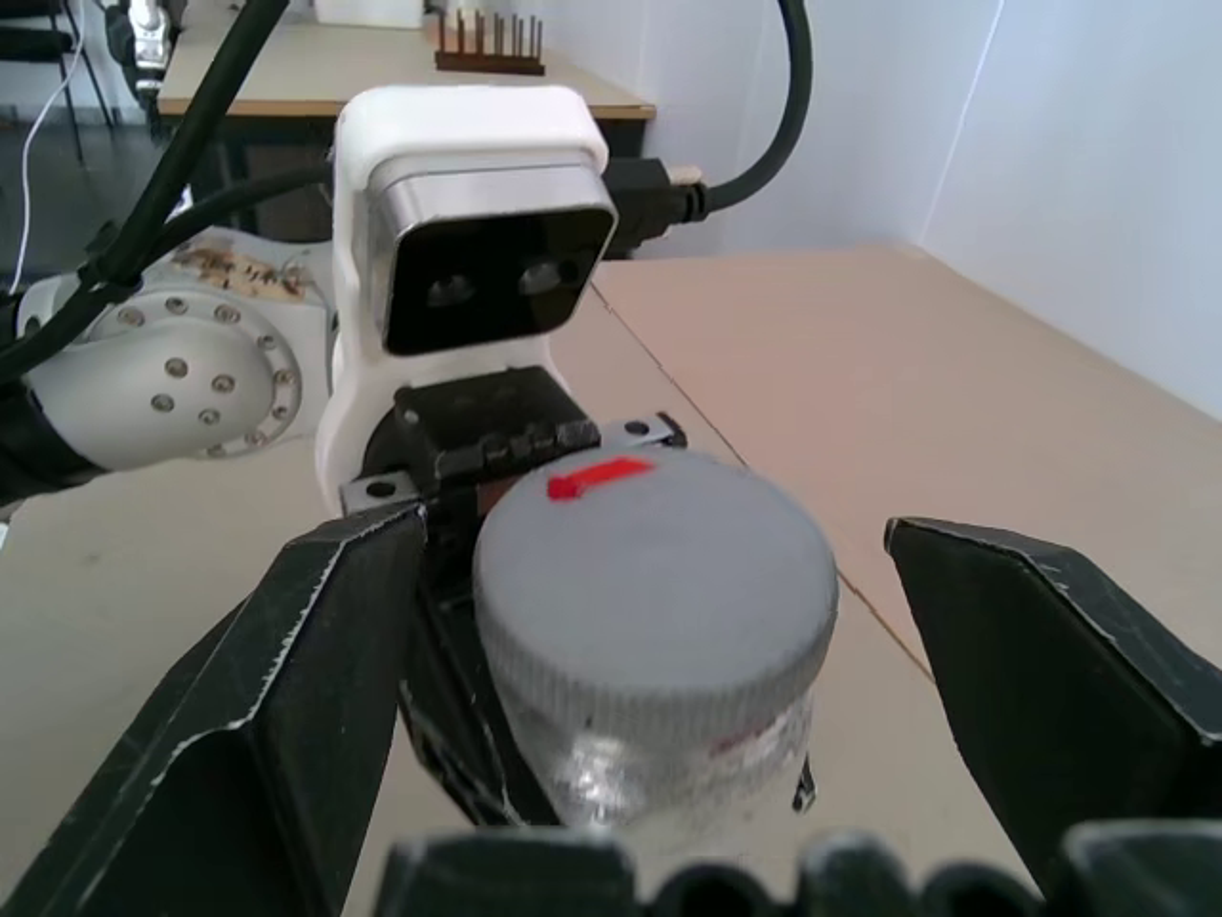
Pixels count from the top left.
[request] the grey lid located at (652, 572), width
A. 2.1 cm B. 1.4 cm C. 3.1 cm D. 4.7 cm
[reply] D
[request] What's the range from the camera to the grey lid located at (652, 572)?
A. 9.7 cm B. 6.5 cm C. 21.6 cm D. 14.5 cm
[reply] A
